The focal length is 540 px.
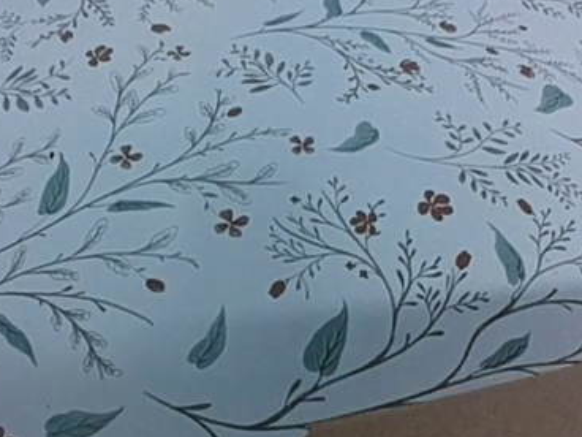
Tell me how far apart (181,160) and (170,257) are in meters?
0.051

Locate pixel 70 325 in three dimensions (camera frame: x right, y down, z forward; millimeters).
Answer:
(-89, 42, 201)

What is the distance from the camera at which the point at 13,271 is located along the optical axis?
0.211 metres

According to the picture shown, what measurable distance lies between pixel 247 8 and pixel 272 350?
0.687 feet

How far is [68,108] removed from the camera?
0.261 m

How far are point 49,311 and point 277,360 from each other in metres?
0.095

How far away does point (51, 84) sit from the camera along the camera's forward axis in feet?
0.885

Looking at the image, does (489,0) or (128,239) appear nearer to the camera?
(128,239)

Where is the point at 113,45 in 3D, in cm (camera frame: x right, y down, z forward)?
(-10.1, -10.1, 28.8)

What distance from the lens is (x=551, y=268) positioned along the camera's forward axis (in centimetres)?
23.1

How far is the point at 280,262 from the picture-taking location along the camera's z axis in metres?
0.222

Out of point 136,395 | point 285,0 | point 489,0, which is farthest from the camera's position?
point 489,0

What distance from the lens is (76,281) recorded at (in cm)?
21.1

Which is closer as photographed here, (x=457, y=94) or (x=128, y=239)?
(x=128, y=239)

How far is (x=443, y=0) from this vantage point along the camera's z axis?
333 mm

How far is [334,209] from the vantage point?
0.238 m

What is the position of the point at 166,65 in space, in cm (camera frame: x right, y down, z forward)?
(-6.6, -8.3, 28.0)

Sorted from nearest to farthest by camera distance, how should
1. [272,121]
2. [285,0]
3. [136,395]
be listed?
1. [136,395]
2. [272,121]
3. [285,0]

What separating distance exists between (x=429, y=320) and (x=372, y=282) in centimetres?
2.8

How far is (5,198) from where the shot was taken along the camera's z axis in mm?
230

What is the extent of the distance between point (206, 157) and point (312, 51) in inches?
3.69

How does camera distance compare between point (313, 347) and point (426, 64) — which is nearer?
point (313, 347)

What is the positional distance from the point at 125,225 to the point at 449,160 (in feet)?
0.514
